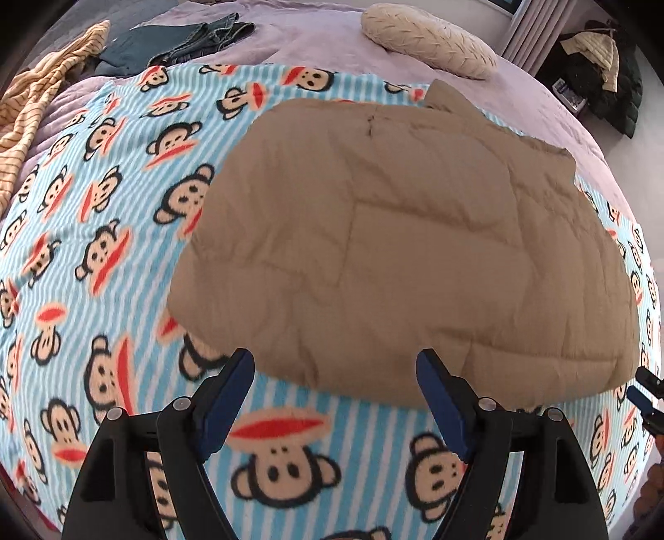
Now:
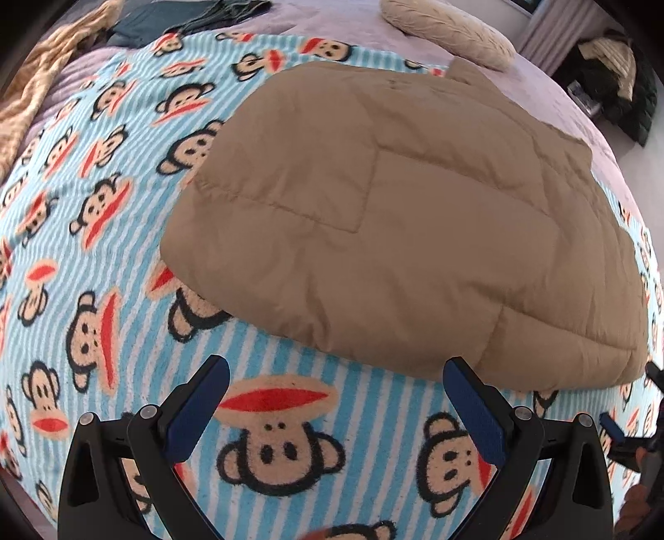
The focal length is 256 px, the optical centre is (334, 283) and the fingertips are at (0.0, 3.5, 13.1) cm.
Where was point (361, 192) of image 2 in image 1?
[341, 248]
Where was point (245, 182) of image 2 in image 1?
[237, 243]
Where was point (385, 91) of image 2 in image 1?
[363, 141]
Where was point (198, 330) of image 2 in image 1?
[206, 371]
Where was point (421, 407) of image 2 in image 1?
[407, 428]
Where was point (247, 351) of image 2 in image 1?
[251, 389]
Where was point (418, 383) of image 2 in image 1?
[402, 409]
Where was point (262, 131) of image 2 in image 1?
[249, 187]
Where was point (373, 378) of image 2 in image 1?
[361, 407]
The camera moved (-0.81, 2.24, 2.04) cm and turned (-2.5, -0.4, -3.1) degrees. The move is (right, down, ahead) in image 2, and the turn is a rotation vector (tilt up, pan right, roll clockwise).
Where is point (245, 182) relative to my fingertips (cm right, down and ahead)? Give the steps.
Same point in image 1: (237, 243)
Lens distortion: too large to triangulate
Depth by eye ≈ 14.1 cm
Right of the camera ≈ -5.4 cm
Down from the camera ≈ -6.2 cm
From the fingertips = (right, down, depth) − fingertips = (-5.4, -6.2, 14.1) − (0.0, 3.5, 13.1) = (-5.4, -9.7, 1.0) cm
Would the fingertips close on that exact spot? no
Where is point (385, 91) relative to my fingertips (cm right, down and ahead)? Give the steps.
Same point in image 1: (363, 141)
Lens distortion: too large to triangulate
Depth by eye ≈ 14.0 cm
Right of the camera ≈ 3.6 cm
Down from the camera ≈ -13.4 cm
From the fingertips = (right, down, depth) − fingertips = (3.6, -13.4, 14.0) − (0.0, 3.5, 13.1) = (3.6, -16.9, 0.9) cm
Would the fingertips close on that exact spot? no
